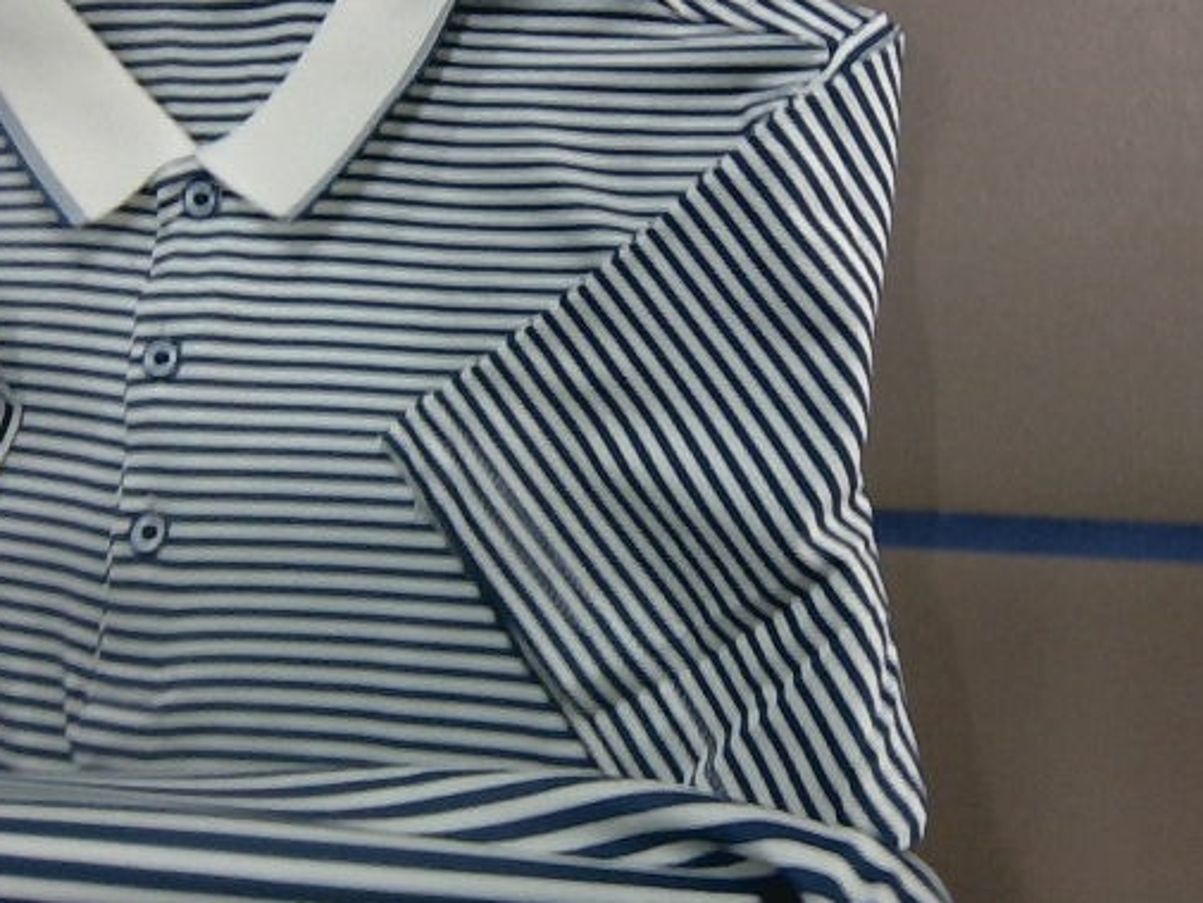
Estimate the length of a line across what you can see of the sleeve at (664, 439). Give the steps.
Real size ≈ 12.8 cm
Opposite edges: (391, 448), (863, 433)
Size in pixels = √((863 - 391)² + (448 - 433)²) = 472 px
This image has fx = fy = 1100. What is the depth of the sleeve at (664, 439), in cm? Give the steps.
Depth = focal length × real size / size in pixels = 1100 × 12.8 / 472 = 29.8 cm
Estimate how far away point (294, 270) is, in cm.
32.0
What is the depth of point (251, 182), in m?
0.33
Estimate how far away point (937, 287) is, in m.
0.29
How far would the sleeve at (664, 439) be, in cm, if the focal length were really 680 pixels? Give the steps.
Depth = focal length × real size / size in pixels = 680 × 12.8 / 472 = 18.4 cm
